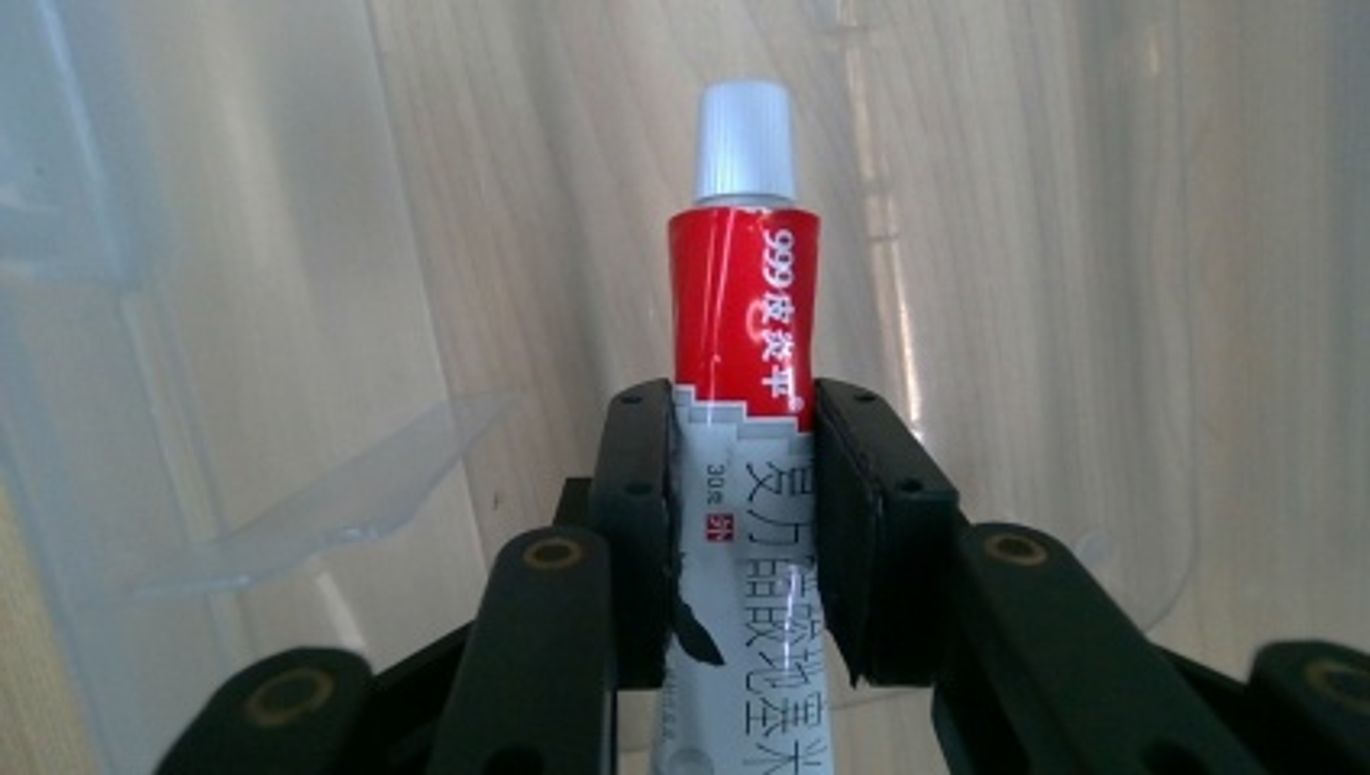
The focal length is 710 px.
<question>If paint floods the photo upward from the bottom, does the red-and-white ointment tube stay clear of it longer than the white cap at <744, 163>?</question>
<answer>No.</answer>
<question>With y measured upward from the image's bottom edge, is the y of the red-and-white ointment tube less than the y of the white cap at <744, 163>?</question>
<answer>Yes.</answer>
